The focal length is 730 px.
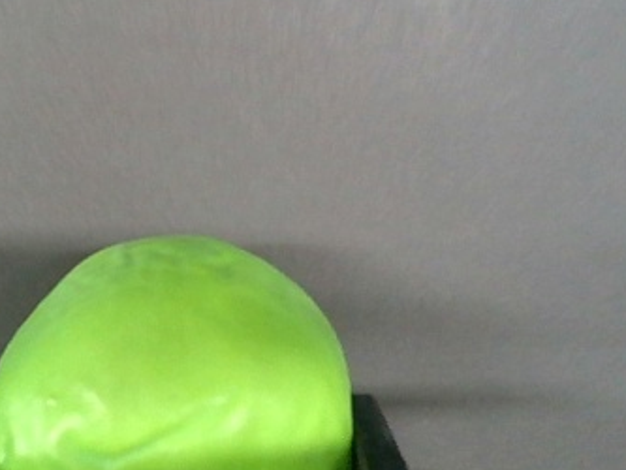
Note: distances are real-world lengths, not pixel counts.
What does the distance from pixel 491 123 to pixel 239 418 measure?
0.377 ft

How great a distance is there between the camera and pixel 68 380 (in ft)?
0.388

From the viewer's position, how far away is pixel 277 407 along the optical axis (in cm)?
12.4

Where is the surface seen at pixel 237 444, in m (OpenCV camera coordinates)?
(-0.013, 0.034, 0.121)

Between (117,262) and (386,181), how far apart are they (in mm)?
86

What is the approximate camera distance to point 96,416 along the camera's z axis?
116 millimetres

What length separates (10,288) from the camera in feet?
0.619

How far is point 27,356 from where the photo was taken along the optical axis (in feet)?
0.408

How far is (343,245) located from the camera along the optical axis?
0.199 meters

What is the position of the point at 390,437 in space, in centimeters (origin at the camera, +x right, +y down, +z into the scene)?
(1.4, 3.7, 14.1)

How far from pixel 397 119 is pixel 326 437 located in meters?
0.094

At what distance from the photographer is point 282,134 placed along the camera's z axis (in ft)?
0.630

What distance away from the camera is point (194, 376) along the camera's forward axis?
120 millimetres

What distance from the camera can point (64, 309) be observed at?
0.420 feet

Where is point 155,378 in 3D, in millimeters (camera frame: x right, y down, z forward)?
(-26, 23, 119)
